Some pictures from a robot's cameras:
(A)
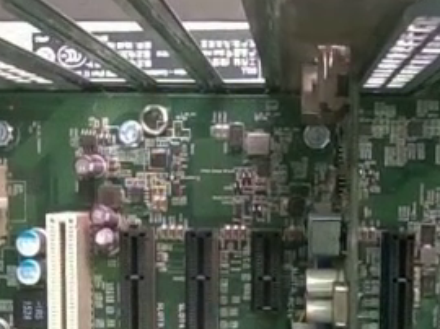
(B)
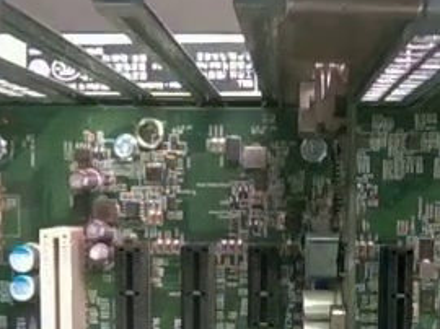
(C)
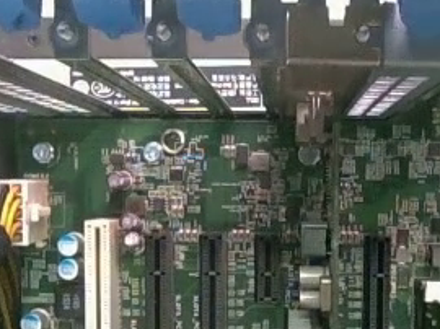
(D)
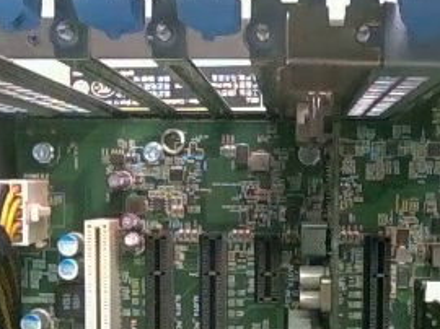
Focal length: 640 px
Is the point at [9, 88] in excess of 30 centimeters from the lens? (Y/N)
N.
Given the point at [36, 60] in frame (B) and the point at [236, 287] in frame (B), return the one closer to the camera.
point at [36, 60] in frame (B)
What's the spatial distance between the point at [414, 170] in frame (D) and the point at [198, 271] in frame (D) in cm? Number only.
9.0
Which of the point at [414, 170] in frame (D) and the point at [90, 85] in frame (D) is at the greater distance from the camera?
point at [414, 170] in frame (D)
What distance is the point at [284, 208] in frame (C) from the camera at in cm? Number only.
24.1
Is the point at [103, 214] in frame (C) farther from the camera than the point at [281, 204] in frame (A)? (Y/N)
Y.
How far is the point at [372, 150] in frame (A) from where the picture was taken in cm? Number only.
20.0
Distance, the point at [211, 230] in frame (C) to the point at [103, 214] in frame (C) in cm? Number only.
4.1
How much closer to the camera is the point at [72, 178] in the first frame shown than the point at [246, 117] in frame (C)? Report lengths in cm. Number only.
3.3
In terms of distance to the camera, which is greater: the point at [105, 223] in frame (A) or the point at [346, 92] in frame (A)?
point at [105, 223] in frame (A)
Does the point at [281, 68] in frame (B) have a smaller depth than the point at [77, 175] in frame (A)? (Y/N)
Y.
